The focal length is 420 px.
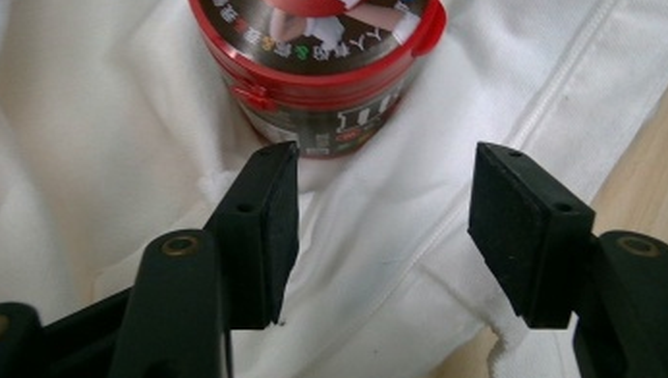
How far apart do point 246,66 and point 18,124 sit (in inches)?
3.96

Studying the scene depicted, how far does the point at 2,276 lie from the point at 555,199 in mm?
125

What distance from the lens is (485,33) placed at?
0.155 meters

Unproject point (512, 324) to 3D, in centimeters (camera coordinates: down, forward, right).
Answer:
(3.7, 11.1, 4.8)

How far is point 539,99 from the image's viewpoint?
149 mm

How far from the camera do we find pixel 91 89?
0.161 m

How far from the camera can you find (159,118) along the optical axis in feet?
0.537

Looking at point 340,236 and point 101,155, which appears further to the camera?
point 101,155

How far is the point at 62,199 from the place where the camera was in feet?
0.495

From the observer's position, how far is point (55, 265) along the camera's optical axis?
0.114 metres

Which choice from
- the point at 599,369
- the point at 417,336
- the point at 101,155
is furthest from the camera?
the point at 101,155

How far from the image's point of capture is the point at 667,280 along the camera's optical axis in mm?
60

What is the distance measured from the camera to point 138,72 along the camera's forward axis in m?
0.155

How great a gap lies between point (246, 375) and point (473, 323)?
0.214ft

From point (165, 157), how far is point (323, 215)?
0.232ft

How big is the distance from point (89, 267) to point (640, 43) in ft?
0.665

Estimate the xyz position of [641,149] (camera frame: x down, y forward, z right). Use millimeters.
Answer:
(-17, 173, 134)

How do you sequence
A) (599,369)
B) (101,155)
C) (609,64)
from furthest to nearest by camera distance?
(101,155) > (609,64) > (599,369)

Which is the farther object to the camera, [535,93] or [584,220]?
[535,93]

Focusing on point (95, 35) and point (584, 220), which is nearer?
point (584, 220)

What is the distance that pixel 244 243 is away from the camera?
7.5 cm

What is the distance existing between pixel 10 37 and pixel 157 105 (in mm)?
54

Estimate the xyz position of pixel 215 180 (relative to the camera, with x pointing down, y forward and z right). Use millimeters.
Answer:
(-3, 125, -35)
